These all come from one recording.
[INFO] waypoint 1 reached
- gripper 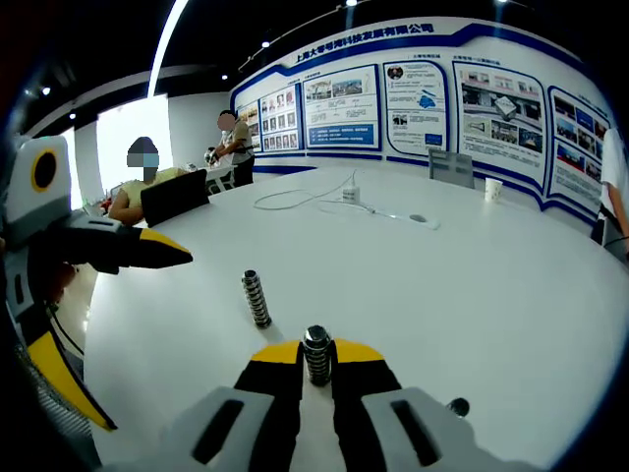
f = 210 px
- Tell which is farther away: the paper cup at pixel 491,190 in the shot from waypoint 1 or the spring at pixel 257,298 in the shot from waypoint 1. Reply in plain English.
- The paper cup lies farther out.
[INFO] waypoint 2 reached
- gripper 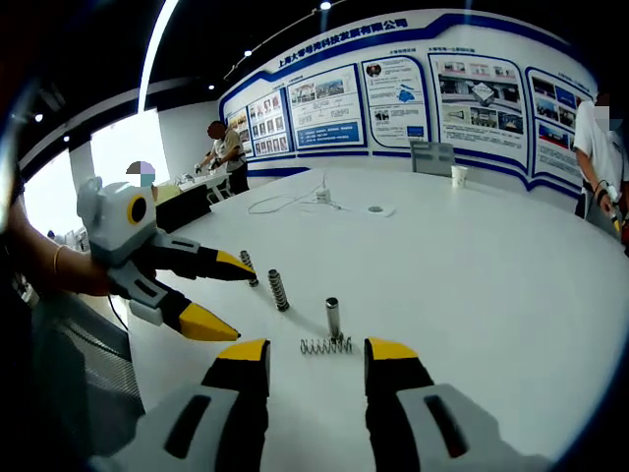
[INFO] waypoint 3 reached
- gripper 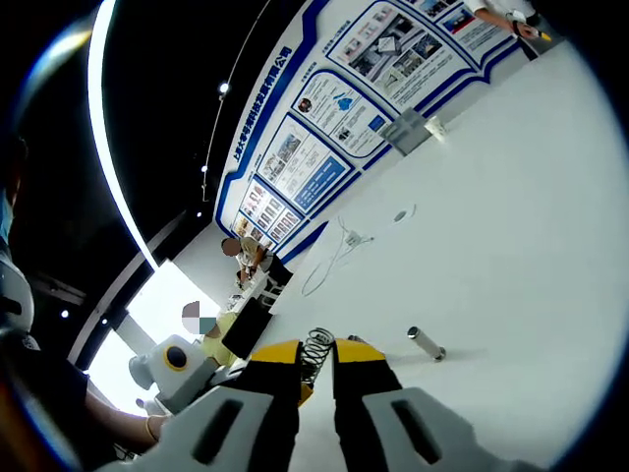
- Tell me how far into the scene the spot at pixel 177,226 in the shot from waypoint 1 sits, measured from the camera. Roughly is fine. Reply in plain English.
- About 0.4 metres from the camera.
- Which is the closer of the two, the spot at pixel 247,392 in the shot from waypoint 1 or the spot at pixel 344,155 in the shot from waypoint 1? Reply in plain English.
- The nearer one is the spot at pixel 247,392 in the shot from waypoint 1.
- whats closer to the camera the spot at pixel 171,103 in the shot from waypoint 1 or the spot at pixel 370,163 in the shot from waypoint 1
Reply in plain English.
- That would be the spot at pixel 370,163 in the shot from waypoint 1.
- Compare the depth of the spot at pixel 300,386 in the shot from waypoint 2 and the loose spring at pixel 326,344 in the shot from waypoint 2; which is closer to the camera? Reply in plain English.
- Going with the spot at pixel 300,386 in the shot from waypoint 2.
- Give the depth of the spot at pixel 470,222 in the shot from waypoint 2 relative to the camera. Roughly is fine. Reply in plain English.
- Close to 0.4 metres.
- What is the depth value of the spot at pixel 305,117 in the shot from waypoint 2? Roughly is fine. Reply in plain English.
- 2.5 metres from the camera.
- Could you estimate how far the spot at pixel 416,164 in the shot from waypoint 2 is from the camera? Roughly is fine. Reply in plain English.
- I'd estimate 1.6 metres.
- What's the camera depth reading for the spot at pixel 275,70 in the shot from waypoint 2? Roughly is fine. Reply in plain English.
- I'd say 2.4 metres.
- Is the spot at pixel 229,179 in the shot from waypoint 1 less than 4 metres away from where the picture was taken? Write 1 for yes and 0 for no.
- 1
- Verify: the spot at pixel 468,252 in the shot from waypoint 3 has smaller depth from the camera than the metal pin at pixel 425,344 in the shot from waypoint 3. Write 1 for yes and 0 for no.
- 0
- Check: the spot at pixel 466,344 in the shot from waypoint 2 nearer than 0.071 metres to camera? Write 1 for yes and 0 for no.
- 0
